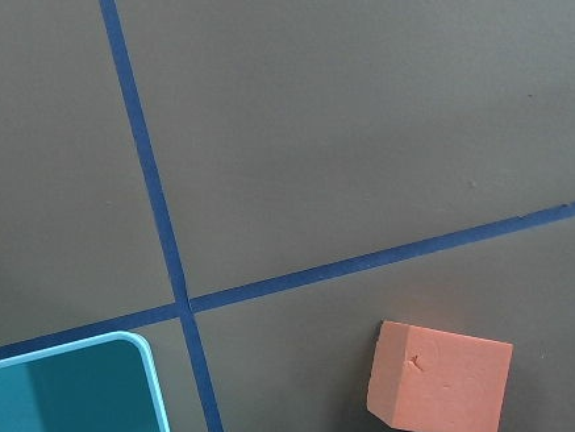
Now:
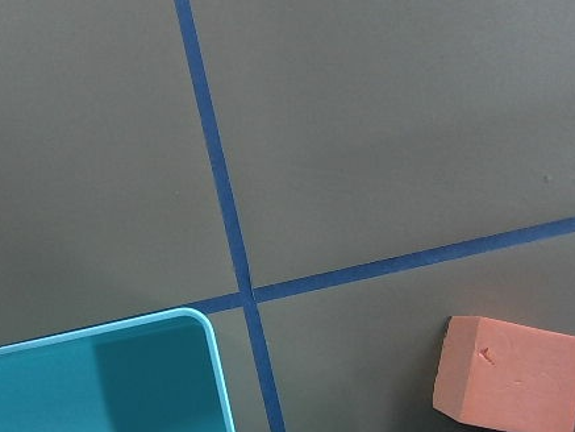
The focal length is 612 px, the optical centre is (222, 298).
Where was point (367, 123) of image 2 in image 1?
[299, 130]
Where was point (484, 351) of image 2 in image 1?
[414, 358]
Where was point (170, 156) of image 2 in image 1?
[100, 164]
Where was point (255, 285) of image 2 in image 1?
[192, 295]
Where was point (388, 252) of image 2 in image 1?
[322, 259]
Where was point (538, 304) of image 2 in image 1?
[464, 307]
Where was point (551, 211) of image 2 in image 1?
[476, 216]
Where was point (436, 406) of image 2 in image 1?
[370, 409]
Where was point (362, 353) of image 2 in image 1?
[298, 359]
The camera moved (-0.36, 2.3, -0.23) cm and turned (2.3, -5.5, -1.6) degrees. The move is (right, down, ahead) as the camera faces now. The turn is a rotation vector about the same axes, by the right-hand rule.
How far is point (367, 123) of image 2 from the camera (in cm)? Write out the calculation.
Match in image 1: (299, 130)
Lens distortion: small
With the camera's turn undone = (299, 130) rotated by (-2.3, 5.5, 1.6) degrees = (363, 157)
Parallax in y = 157 − 123 = 34 px
Pixels from centre = 157 − 298 = -141 px
Depth = (focal length × move down − pixels from centre × move ahead) ÷ parallax = (612 × 2.3 − (-141) × (-0.23)) ÷ 34 = (1407.6 − 32.43) ÷ 34 = 1375.17 ÷ 34 = 40.4 cm
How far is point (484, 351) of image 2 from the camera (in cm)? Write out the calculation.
Match in image 1: (414, 358)
Lens distortion: small
With the camera's turn undone = (414, 358) rotated by (-2.3, 5.5, 1.6) degrees = (480, 392)
Parallax in y = 392 − 351 = 41 px
Pixels from centre = 392 − 298 = 94 px
Depth = (focal length × move down − pixels from centre × move ahead) ÷ parallax = (612 × 2.3 − 94 × (-0.23)) ÷ 41 = (1407.6 − (-21.62)) ÷ 41 = 1429.22 ÷ 41 = 34.9 cm
